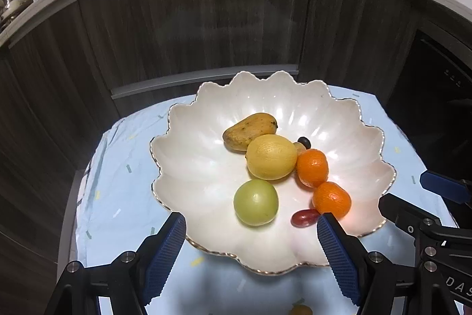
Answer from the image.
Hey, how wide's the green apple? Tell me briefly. Around 4.7 cm, I'd say.
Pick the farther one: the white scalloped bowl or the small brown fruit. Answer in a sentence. That would be the white scalloped bowl.
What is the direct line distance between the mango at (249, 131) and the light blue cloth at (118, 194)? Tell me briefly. ~19.9 cm
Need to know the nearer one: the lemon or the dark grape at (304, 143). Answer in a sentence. It's the lemon.
